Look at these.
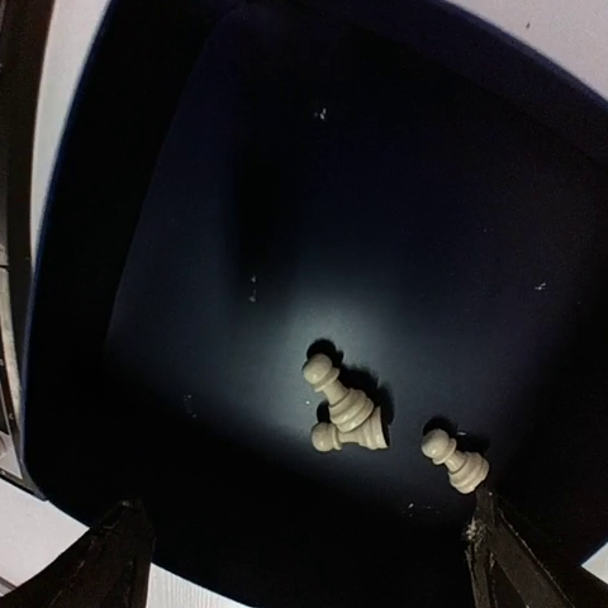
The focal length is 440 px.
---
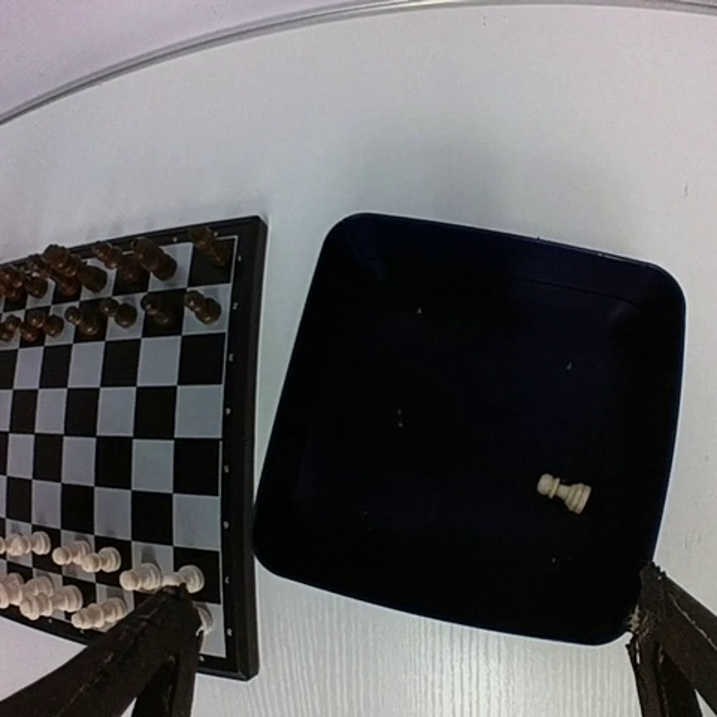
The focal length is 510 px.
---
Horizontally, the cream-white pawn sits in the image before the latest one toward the right.
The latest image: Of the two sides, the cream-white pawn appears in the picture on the right.
